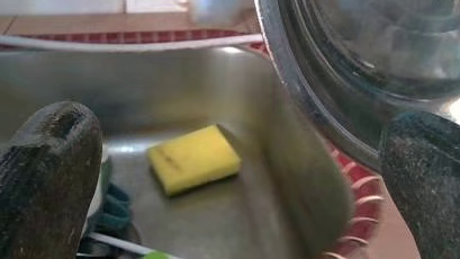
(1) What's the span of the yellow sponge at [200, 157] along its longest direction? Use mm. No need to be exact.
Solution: 94 millimeters.
